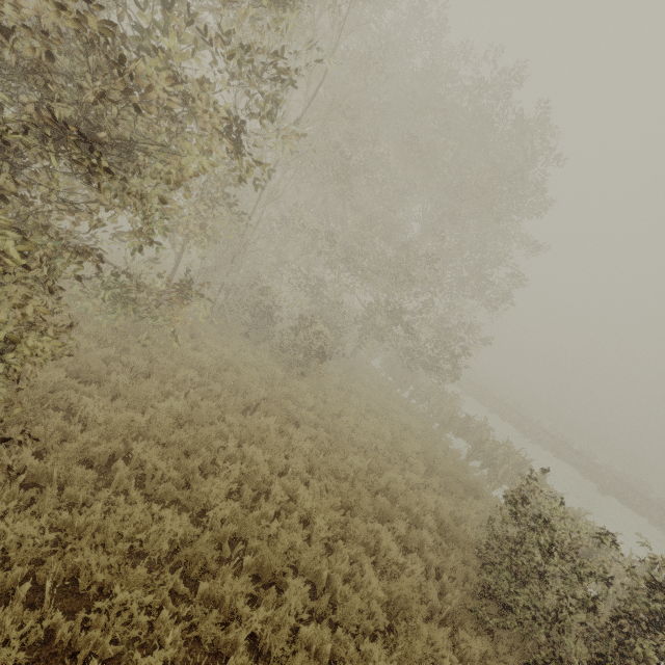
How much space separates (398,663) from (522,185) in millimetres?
16412

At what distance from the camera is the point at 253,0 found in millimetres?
4223

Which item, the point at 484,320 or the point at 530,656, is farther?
the point at 484,320

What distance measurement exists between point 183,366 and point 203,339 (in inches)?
95.1

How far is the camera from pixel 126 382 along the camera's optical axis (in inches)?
289

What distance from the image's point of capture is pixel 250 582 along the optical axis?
15.8 feet

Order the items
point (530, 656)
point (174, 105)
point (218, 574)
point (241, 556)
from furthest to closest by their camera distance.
point (530, 656) > point (241, 556) > point (218, 574) > point (174, 105)

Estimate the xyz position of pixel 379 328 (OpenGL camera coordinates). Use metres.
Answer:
(2.21, 0.17, -15.53)

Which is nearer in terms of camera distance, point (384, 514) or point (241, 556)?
point (241, 556)

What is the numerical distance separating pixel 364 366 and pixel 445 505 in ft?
35.1

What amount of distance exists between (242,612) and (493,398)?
3214 centimetres

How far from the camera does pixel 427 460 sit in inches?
455

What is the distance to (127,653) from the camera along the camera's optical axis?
364 centimetres

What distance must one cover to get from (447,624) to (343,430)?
4.98 m

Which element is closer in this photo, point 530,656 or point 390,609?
point 390,609

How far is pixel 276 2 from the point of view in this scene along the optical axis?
410 cm

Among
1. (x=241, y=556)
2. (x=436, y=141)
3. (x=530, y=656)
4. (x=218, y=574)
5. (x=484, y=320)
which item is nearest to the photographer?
(x=218, y=574)

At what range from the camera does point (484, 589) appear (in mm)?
6324

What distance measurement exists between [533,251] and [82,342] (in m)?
19.8

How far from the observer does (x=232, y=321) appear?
46.4 feet

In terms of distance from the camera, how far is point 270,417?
8391 millimetres

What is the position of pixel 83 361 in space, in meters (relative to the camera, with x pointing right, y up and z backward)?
(-5.20, -0.60, -6.95)

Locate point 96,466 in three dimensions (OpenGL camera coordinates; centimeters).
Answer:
(-392, -221, -551)
